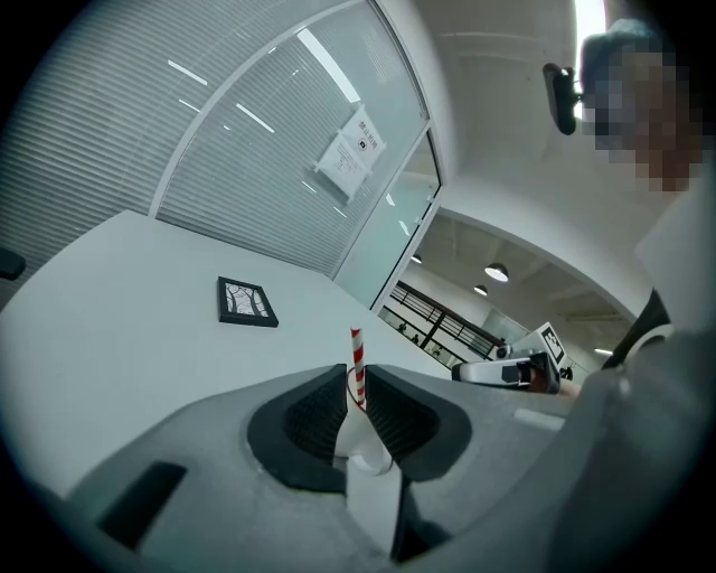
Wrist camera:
Q: How far away from the viewer does the straw at (358,355) sit, in meters?
A: 0.10 m.
Q: Tell me the distance from the viewpoint to the point at (440,237). (in meters)
A: 4.35 m.
Q: is the point at (430,215) nearer to camera compared to the point at (452,293)
(yes/no)
A: Yes.
Q: camera to the point at (462,215) distance pls
(in meters)
A: 1.87 m.
